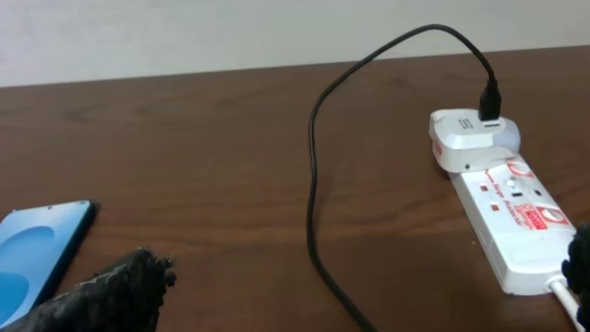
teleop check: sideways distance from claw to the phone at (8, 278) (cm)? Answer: Approximately 24.5cm to the left.
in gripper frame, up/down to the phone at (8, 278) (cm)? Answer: 15.0cm down in the wrist view.
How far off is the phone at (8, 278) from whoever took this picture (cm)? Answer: 29.1cm.
